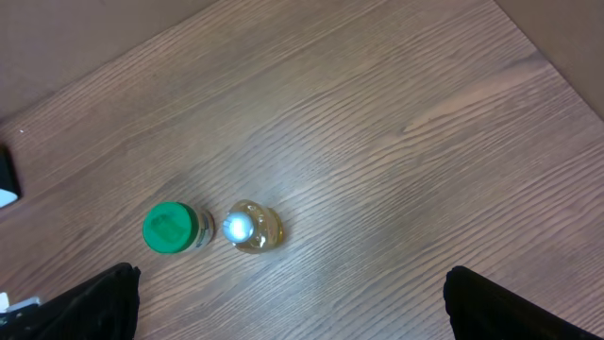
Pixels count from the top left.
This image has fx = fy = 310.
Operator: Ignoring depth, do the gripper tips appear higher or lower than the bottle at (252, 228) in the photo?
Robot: lower
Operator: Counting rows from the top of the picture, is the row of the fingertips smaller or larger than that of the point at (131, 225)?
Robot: larger
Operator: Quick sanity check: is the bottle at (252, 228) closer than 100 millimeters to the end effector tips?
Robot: no
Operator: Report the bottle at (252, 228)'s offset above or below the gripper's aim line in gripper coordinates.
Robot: down: 145 millimeters
